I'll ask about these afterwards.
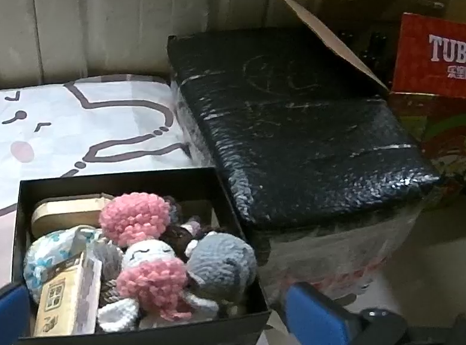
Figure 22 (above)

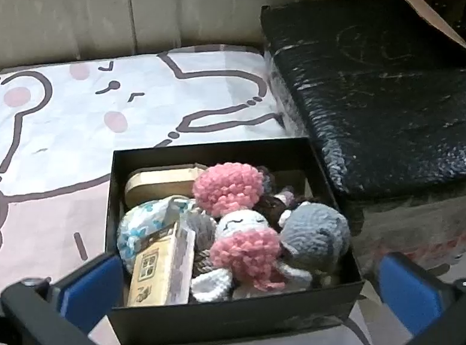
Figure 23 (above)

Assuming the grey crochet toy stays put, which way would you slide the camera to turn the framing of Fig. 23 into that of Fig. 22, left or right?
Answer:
right
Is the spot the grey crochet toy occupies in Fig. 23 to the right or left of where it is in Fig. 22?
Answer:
right
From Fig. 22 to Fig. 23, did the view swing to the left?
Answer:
yes
